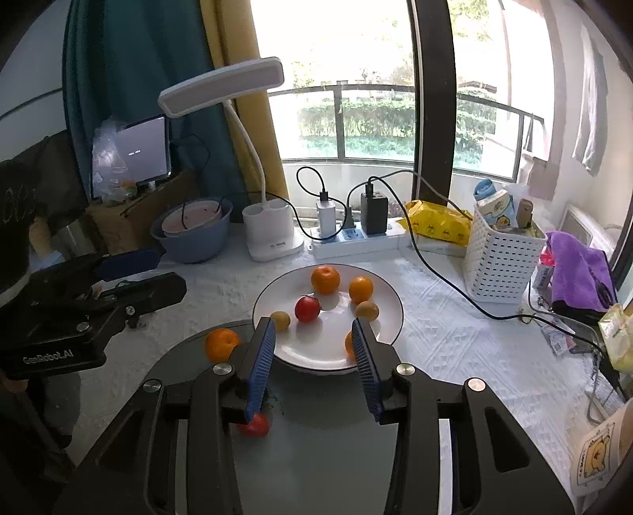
**Question:** Is the orange @ (326, 277) more than 2.6 centimetres wide, edge to edge? True or false?
**Answer:** true

**Question:** Planning a pinch grasp: is the red tomato @ (306, 308) narrower than the 6 centimetres finger gap? True or false?
**Answer:** true

**Question:** Please report the distance between the lens and the white plate @ (313, 347). [cm]
**Answer:** about 26.2 centimetres

